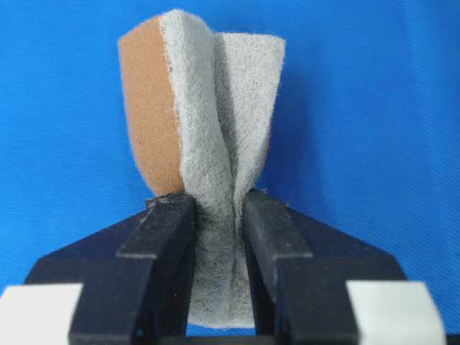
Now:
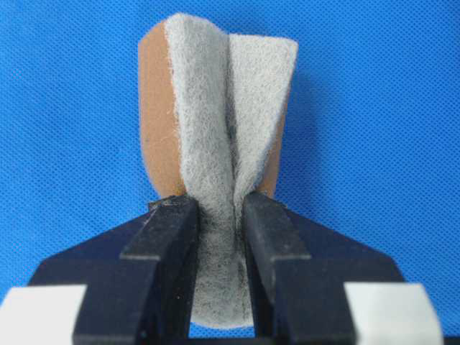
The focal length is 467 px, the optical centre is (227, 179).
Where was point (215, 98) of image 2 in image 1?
moved
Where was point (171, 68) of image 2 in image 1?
moved
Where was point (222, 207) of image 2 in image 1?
moved
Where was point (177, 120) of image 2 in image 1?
moved
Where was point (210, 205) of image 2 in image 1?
moved
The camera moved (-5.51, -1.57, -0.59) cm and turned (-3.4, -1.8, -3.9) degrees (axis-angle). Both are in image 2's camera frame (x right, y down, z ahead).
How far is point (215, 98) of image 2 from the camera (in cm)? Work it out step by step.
Same point in image 1: it moved, so can't triangulate
Estimated depth: about 15.3 cm
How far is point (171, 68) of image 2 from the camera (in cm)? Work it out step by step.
Same point in image 1: it moved, so can't triangulate
Estimated depth: about 15.0 cm
